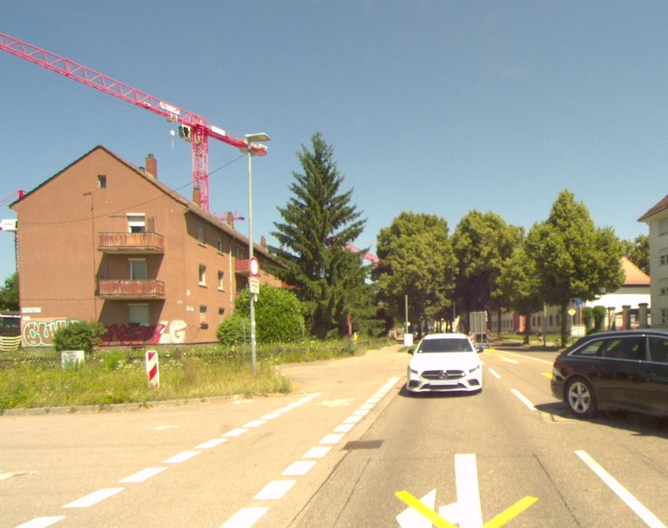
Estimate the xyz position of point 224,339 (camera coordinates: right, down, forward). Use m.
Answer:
(-6.19, 4.68, 30.19)

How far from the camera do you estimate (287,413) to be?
1028cm

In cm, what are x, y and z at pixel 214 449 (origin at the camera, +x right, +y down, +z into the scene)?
(-174, 282, 739)

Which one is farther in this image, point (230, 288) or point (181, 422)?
point (230, 288)

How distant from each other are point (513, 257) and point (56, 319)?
39.6 metres

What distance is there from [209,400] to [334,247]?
30.1 meters

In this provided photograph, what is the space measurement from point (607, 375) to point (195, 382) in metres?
9.71

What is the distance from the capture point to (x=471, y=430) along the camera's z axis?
6.98 meters

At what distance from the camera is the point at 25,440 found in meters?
9.47

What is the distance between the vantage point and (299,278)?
37.1m

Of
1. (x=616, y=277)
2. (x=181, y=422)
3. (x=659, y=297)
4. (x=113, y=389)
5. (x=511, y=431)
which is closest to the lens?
(x=511, y=431)

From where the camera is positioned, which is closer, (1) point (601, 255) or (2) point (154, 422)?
(2) point (154, 422)

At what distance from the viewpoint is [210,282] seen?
36.2 meters

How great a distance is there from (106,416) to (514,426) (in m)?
8.75

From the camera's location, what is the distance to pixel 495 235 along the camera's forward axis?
193 feet

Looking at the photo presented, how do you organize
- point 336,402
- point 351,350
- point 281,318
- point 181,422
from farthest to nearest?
1. point 281,318
2. point 351,350
3. point 336,402
4. point 181,422

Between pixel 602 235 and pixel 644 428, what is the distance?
26.9 m

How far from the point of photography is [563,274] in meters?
28.4

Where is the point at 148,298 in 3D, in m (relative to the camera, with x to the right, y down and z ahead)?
(-10.46, 2.31, 31.37)

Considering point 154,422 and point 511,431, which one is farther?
point 154,422

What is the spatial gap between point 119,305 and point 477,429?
29.0 metres

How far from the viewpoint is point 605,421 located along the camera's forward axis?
6.04 m

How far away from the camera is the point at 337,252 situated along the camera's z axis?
4157cm
